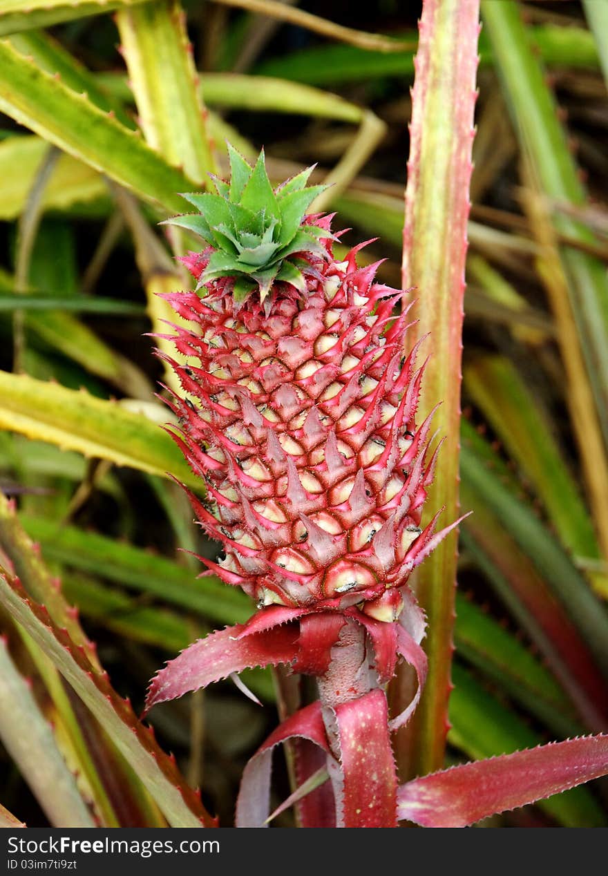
Q1. the depth at the pineapple crown in m? Roughly is fine. Reply in plain English.
A1. Approximately 0.43 m.

Q2. The pineapple is how far from the camera in m? Roughly is fine. Reply in plain English.
A2. 0.43 m from the camera.

Q3. How far back from the lens is pixel x=280, y=386 in m? Roughly is fine. Reply in plain English.
A3. I'd say 0.42 m.

Q4. For this image, determine the depth of the red leaf seen at x=221, y=660. (in m) Roughly is fine. Reply in plain English.
A4. About 0.45 m.

